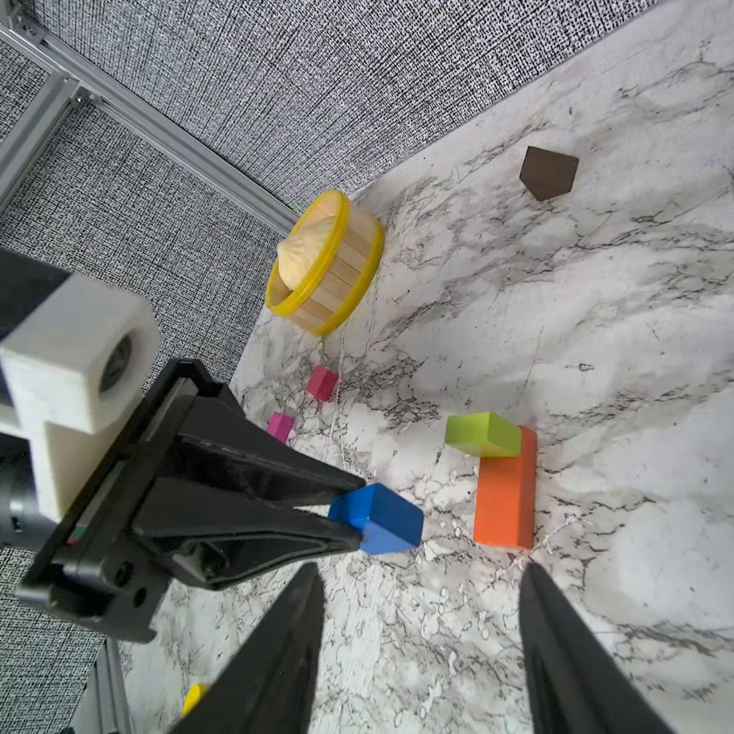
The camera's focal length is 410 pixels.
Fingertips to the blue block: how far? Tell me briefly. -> Close to 71 millimeters.
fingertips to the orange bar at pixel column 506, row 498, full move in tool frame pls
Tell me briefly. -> It's 47 millimeters right, 76 millimeters down and 101 millimeters forward.
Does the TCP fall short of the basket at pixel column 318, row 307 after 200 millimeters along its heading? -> yes
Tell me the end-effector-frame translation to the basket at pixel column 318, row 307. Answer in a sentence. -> Move the gripper 113 millimeters left, 80 millimeters down and 381 millimeters forward.
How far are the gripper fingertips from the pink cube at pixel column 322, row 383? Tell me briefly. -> Looks like 355 millimeters.
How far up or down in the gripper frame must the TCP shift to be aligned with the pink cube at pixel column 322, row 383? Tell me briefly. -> Move the gripper 135 millimeters down.
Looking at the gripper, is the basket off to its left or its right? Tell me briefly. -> Left, no doubt.
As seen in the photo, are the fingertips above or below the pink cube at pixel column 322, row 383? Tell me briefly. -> The fingertips appear below the pink cube at pixel column 322, row 383 in the photo.
